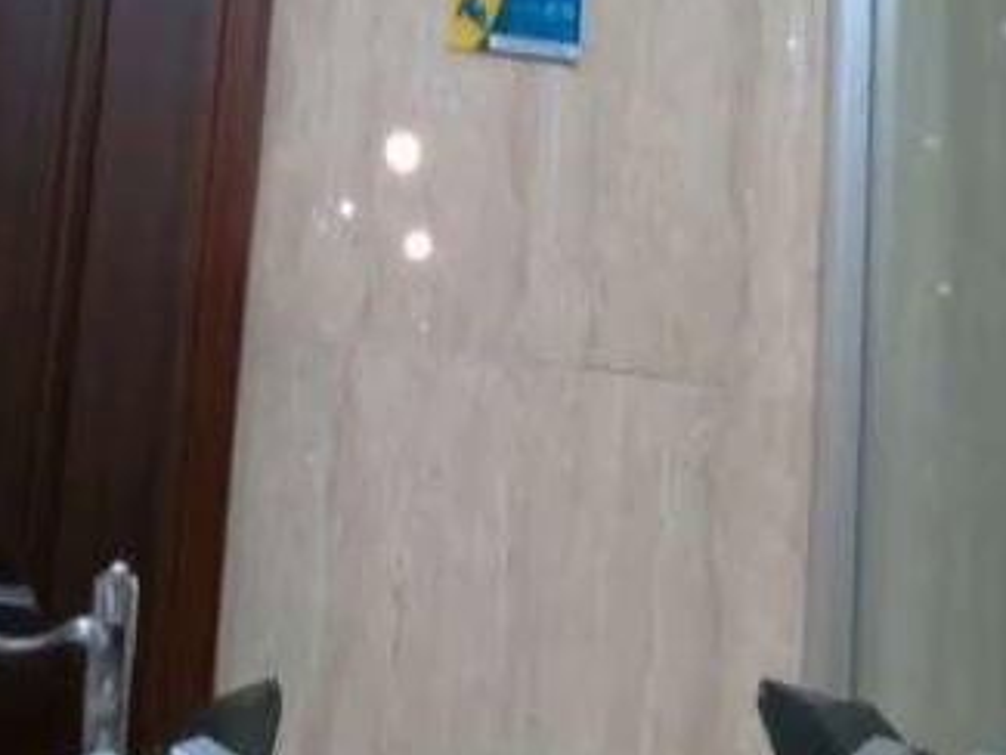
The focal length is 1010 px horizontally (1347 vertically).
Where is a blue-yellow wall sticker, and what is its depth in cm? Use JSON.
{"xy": [518, 13], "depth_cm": 90.4}
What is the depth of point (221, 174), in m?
0.862
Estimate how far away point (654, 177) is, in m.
0.892
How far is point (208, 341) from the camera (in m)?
0.844
